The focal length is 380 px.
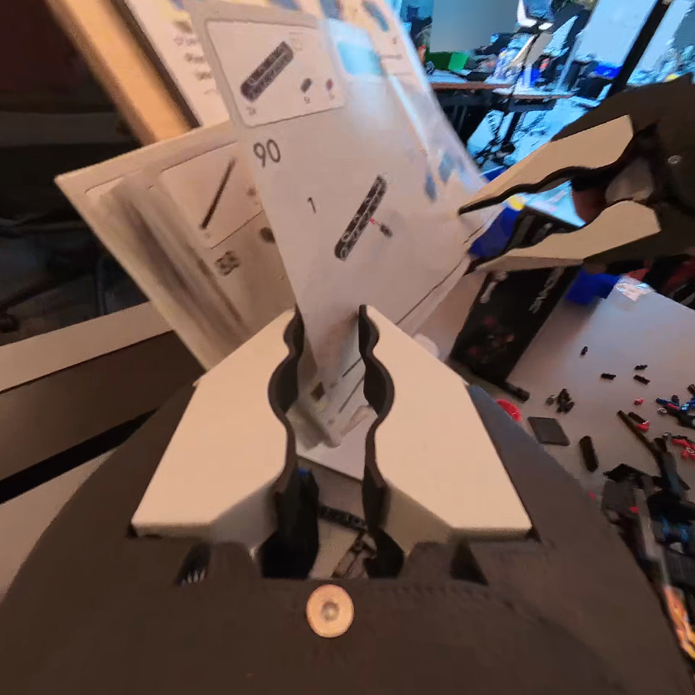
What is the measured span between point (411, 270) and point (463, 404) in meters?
0.123

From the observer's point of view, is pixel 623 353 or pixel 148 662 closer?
pixel 148 662

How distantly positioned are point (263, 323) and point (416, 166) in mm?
142

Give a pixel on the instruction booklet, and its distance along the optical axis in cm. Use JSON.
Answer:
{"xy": [321, 216], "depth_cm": 13.8}

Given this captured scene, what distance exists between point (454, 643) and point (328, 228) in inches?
4.98

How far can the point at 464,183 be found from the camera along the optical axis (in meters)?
0.289

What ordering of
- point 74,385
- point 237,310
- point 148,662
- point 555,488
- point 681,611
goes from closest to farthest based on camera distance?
1. point 148,662
2. point 555,488
3. point 237,310
4. point 681,611
5. point 74,385

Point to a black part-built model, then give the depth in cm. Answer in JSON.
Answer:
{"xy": [670, 508], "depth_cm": 28.1}

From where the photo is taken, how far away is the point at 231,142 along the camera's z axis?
0.470ft

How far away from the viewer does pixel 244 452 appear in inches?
2.96

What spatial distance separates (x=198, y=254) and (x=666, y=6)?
1709 millimetres

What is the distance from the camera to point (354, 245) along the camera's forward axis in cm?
15.7

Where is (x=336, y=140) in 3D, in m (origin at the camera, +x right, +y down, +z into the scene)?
(-0.005, -0.083, 0.151)

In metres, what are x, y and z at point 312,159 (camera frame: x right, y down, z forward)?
(-0.013, -0.069, 0.136)

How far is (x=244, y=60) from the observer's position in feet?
0.363

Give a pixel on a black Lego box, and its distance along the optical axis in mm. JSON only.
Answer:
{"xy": [510, 323], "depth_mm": 410}

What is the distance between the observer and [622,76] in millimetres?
1274

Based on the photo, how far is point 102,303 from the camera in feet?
4.233

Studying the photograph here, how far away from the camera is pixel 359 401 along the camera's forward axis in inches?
6.64

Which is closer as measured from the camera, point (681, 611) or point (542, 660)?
point (542, 660)
